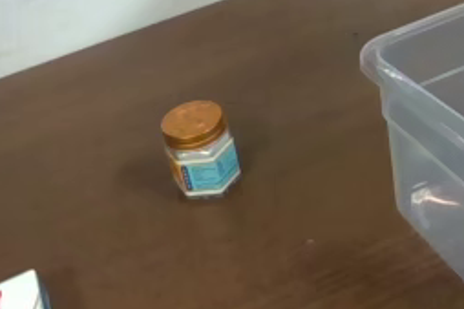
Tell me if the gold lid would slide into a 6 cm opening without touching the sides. Yes.
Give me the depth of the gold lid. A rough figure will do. 37 cm.
